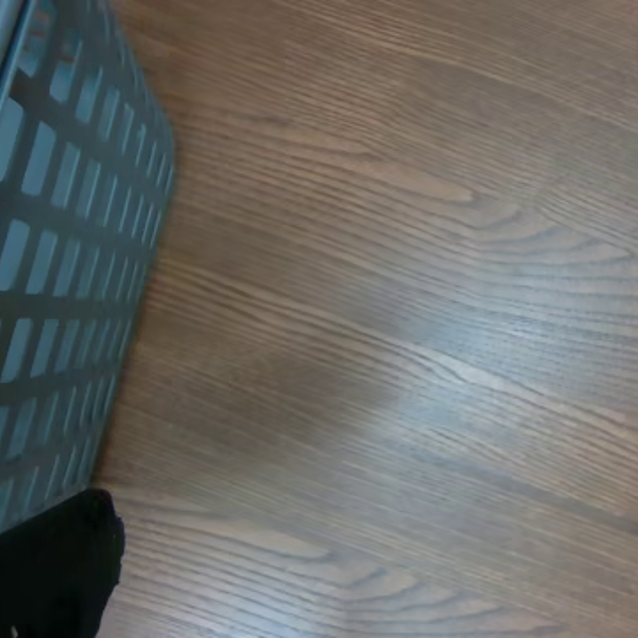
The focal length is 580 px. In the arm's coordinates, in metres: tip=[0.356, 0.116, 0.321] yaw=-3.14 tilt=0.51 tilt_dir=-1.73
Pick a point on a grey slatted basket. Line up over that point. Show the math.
Grey slatted basket: pixel (2, 194)
Where the gripper would land: (358, 386)
Offset right in the picture ≈ -0.124 m
Offset up in the picture ≈ 0.078 m
Picture right, in the arm's axes = (cos(yaw), sin(yaw)) = (cos(-3.14), sin(-3.14)) = (-1.000, -0.002)
Picture up, in the arm's axes = (-sin(yaw), cos(yaw)) = (0.002, -1.000)
Move = offset right · picture right + offset up · picture up = -0.124 · (-1.000, -0.002) + 0.078 · (0.002, -1.000) = (0.124, -0.078) m
New position = tip + move = (0.356, 0.116) + (0.124, -0.078) = (0.480, 0.038) m
Distance to move = √(0.124² + (-0.078)²) = 0.146 m
Lined up to begin with (within 0.02 m)? 0.146 ≥ 0.02, so no
